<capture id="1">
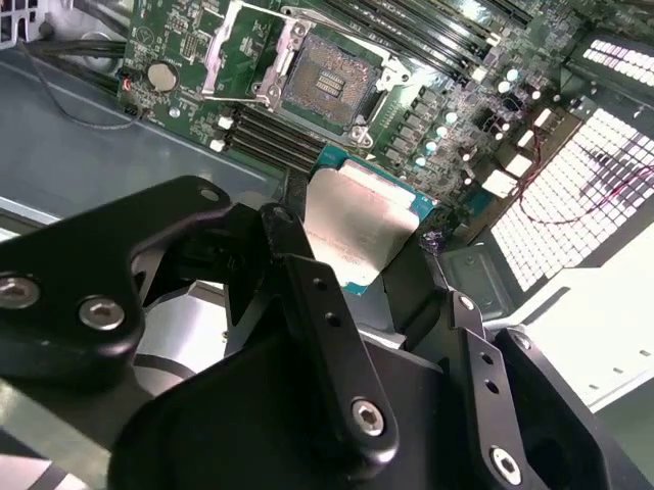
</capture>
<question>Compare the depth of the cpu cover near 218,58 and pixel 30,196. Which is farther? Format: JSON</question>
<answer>{"result": "cpu cover near 218,58"}</answer>
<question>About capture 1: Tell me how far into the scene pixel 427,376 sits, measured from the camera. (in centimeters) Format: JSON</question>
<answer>{"result_cm": 8.6}</answer>
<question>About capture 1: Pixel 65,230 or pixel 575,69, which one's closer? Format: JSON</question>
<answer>{"result": "pixel 65,230"}</answer>
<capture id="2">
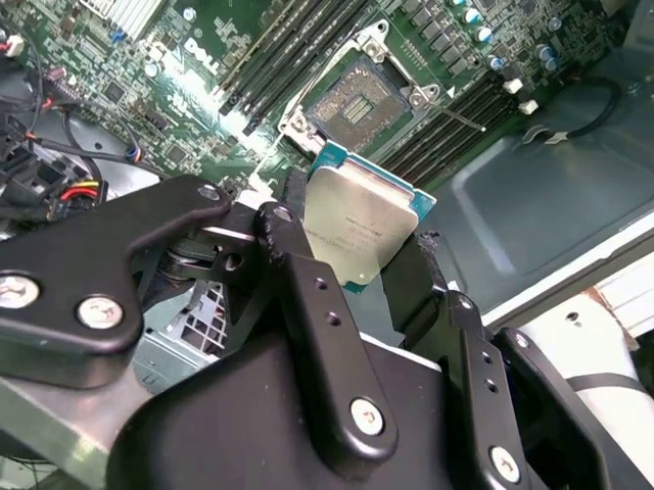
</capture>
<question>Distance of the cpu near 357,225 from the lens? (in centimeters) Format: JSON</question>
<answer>{"result_cm": 14.6}</answer>
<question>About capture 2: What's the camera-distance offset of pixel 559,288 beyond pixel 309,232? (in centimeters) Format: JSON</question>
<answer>{"result_cm": 4.0}</answer>
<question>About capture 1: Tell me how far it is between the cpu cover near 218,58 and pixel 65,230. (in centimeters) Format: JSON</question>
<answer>{"result_cm": 20.2}</answer>
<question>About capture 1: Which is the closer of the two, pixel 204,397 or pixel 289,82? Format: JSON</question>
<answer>{"result": "pixel 204,397"}</answer>
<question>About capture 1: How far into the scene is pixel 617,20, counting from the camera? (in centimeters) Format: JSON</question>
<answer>{"result_cm": 24.6}</answer>
